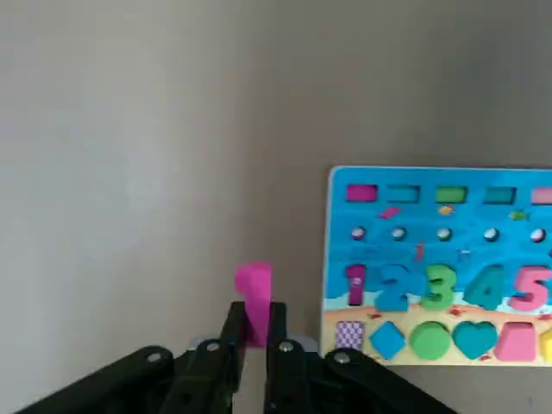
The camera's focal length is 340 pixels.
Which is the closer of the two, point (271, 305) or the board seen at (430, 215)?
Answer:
point (271, 305)
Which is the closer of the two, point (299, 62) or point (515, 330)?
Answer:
point (299, 62)
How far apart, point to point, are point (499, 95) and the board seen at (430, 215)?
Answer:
100 mm
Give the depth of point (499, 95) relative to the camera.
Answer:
243 mm
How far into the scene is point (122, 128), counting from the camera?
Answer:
250 mm
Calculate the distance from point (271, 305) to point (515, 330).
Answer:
257 mm
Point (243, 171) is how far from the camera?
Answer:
258 mm
